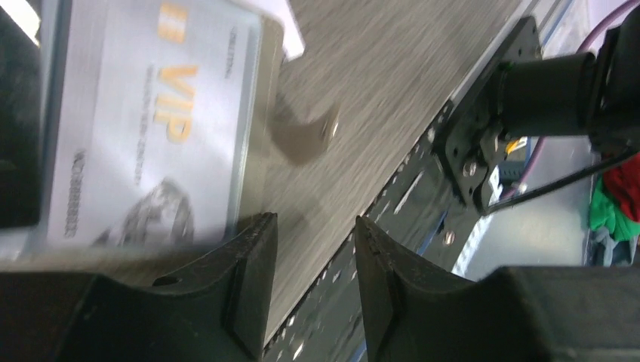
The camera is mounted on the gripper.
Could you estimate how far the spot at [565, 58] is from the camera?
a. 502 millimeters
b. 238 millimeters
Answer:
b. 238 millimeters
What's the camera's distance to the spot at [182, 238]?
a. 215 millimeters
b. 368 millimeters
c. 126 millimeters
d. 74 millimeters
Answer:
c. 126 millimeters
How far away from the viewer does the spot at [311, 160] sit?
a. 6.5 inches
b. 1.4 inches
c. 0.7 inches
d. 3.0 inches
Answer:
a. 6.5 inches
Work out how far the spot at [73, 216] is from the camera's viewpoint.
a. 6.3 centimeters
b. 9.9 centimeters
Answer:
b. 9.9 centimeters
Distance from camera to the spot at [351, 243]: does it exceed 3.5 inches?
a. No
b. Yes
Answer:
b. Yes
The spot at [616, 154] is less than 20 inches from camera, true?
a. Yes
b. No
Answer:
a. Yes
